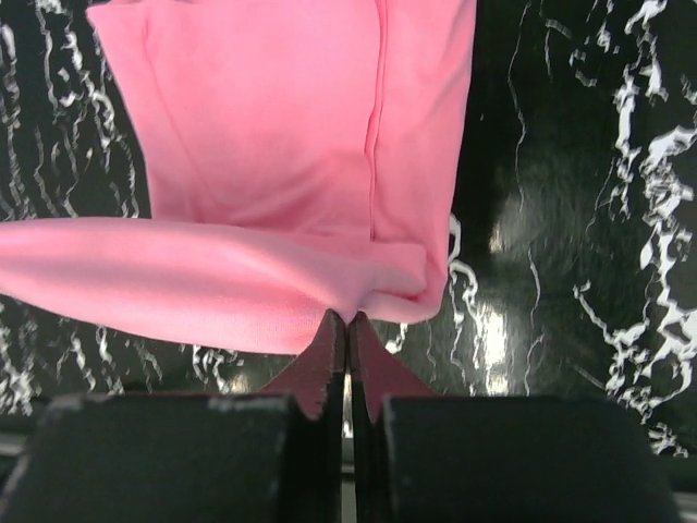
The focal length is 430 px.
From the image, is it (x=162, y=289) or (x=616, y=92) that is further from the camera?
(x=616, y=92)

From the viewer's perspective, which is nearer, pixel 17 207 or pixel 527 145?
pixel 527 145

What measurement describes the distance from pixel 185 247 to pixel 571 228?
236mm

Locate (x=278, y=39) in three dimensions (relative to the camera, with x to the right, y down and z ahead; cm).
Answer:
(-5.1, -15.6, 29.2)

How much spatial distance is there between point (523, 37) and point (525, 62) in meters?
0.01

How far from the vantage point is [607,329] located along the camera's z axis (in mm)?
284

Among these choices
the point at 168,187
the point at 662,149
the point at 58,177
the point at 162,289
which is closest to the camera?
the point at 162,289

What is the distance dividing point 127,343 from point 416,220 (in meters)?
0.30

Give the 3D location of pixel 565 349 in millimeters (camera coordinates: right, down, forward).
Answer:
(148, 58, 294)

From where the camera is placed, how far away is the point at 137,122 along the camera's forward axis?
33.9 centimetres

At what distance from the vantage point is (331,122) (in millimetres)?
298

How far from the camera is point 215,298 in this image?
189mm

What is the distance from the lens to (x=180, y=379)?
0.39 metres

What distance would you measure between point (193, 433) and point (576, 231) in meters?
0.29

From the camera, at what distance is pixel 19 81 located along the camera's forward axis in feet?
1.23

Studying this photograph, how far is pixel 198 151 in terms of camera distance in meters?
0.33

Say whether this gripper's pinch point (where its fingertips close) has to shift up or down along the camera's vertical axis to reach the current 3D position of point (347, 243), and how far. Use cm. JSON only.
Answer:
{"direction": "up", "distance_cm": 3.5}

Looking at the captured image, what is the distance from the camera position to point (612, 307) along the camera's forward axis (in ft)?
0.92

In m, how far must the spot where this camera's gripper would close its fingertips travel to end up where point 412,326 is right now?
0.18

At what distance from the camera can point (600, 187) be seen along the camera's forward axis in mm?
269

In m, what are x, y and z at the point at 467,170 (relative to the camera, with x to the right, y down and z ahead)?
(0.078, -0.065, 0.289)

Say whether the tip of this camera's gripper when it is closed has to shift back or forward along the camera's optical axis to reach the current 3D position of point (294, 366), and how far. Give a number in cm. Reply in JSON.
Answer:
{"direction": "back", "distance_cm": 5.3}

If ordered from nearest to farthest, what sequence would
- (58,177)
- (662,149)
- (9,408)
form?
(662,149) < (58,177) < (9,408)

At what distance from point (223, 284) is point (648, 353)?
10.79 inches

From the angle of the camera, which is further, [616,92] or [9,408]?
[9,408]

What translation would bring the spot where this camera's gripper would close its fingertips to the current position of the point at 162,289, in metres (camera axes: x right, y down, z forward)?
(-0.087, -0.009, 0.050)

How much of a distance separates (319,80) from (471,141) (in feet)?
0.37
